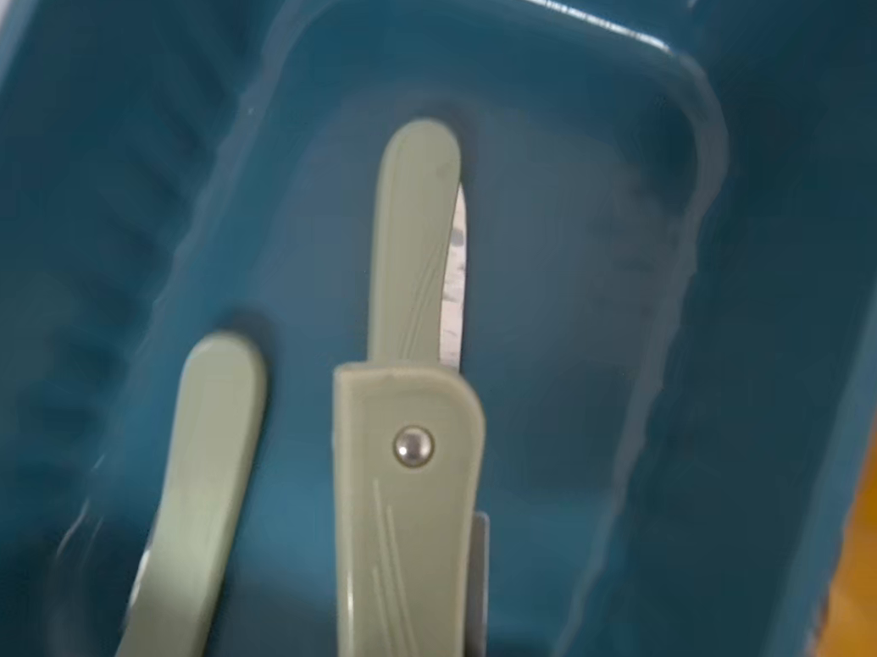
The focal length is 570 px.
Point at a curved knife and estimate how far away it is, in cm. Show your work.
Location: (188, 535)
Endpoints: (151, 529), (230, 548)
Size in pixels = √((230 - 151)² + (548 - 529)²) = 81 px
Real size ≈ 2.1 cm
Depth = focal length × real size / size in pixels = 570 × 2.1 / 81 = 14.8 cm
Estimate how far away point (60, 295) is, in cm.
12.9
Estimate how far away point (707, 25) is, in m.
0.148
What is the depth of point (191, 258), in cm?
16.2
